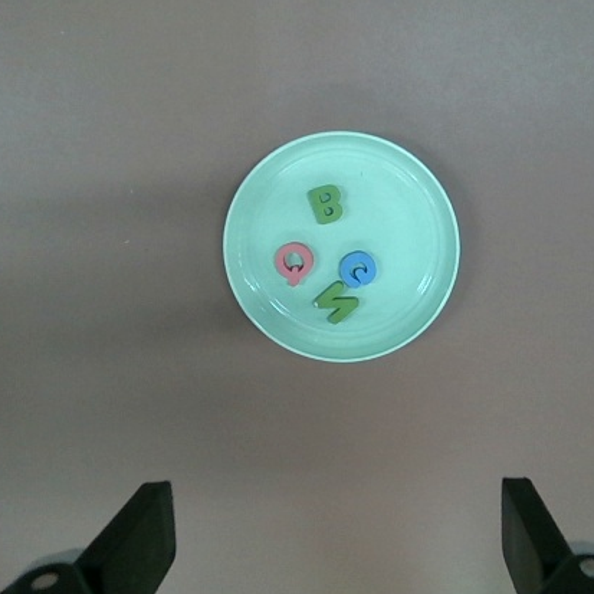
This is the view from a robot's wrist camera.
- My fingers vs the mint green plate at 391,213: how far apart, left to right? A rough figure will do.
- 3 cm to the right
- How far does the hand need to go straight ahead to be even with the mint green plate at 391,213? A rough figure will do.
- 33 cm
